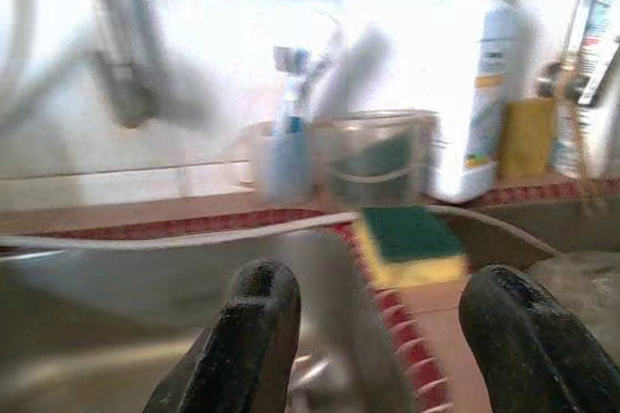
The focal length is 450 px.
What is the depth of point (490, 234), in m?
0.497
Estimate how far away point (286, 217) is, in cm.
47.0
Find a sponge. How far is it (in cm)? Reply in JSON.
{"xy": [409, 249], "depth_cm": 35.2}
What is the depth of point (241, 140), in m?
0.501
